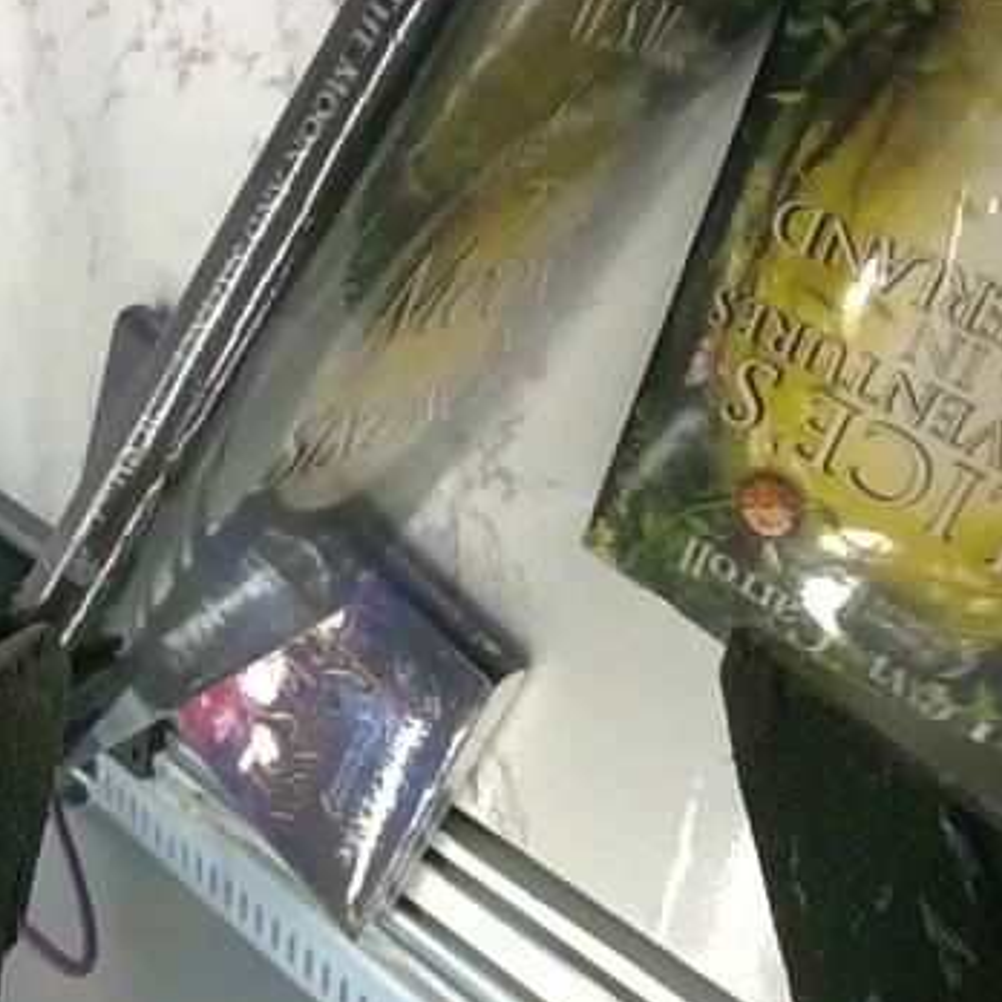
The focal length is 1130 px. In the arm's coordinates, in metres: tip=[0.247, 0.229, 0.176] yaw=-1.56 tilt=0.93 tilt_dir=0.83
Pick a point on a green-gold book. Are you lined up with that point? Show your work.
Green-gold book: pixel (974, 430)
Spot straight below the gripper: (863, 445)
Offset right in the image ≈ 0.023 m
Offset up in the image ≈ 0.008 m
Image right, in the arm's axes = (cos(yaw), sin(yaw)) = (cos(-1.56), sin(-1.56)) = (0.011, -1.000)
Image up, in the arm's axes = (-sin(yaw), cos(yaw)) = (1.000, 0.011)
Move = offset right × image right + offset up × image up = 0.023 × (0.011, -1.000) + 0.008 × (1.000, 0.011) = (0.008, -0.023) m
New position = tip + move = (0.247, 0.229) + (0.008, -0.023) = (0.255, 0.206) m
Distance to move = √(0.008² + (-0.023)²) = 0.024 m
Lined up (within 0.02 m)? 0.024 ≥ 0.02, so no
